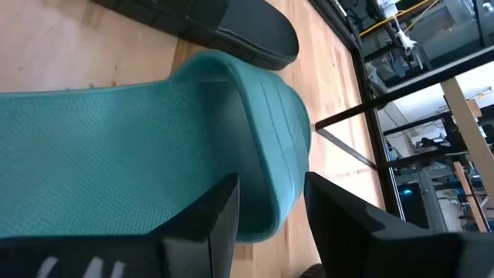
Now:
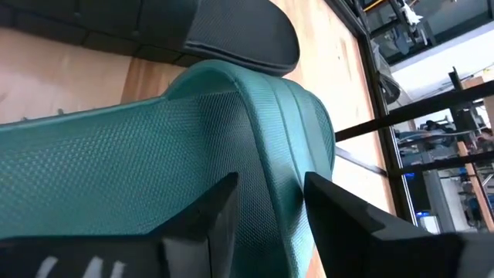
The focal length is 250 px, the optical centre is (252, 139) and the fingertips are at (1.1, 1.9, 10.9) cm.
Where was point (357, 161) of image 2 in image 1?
[347, 148]
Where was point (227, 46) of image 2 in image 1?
[246, 35]
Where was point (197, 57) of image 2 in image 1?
[224, 42]
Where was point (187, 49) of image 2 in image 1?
[218, 33]
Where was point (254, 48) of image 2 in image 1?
[264, 40]
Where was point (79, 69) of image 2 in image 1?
[147, 42]
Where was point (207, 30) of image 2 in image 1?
[233, 21]
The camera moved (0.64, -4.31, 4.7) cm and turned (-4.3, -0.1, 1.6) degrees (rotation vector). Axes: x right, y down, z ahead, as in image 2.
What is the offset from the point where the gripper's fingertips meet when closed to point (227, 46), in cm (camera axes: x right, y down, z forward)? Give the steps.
Same point in image 1: (246, 35)
Lens distortion: small
Without the rotation = (246, 35) rotated by (4.3, 0.1, -1.6) degrees = (243, 12)
Parallax in y = 12 - 46 = -34 px
Pixels from centre = 12 - 139 = -127 px
Depth = (focal length * move down - pixels from centre * move ahead) / parallax = (250 * (-4.31) - (-127) * 4.7) / (-34) = (-1077.5 - (-596.9)) / (-34) = -480.6 / (-34) = 14.1 cm
Right of the camera = (x - centre x) * depth / focal length = (227 - 252) * 14.1 / 250 = -1.4 cm
Down from the camera = (y - centre y) * depth / focal length = (46 - 139) * 14.1 / 250 = -5.2 cm
From the fingertips = (right, down, depth) - fingertips = (-1.4, -5.2, 14.1) - (1.1, 1.9, 10.9) = (-2.5, -7.1, 3.2) cm
Between the fingers? no
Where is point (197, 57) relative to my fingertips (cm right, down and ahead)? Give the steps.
Same point in image 1: (224, 42)
Lens distortion: small
Without the rotation = (224, 42) rotated by (4.3, 0.1, -1.6) degrees = (220, 21)
Parallax in y = 21 - 57 = -36 px
Pixels from centre = 21 - 139 = -118 px
Depth = (focal length * move down - pixels from centre * move ahead) / parallax = (250 * (-4.31) - (-118) * 4.7) / (-36) = (-1077.5 - (-554.6)) / (-36) = -522.9 / (-36) = 14.5 cm
Right of the camera = (x - centre x) * depth / focal length = (197 - 252) * 14.5 / 250 = -3.2 cm
Down from the camera = (y - centre y) * depth / focal length = (57 - 139) * 14.5 / 250 = -4.8 cm
From the fingertips = (right, down, depth) - fingertips = (-3.2, -4.8, 14.5) - (1.1, 1.9, 10.9) = (-4.3, -6.7, 3.6) cm
Between the fingers? no
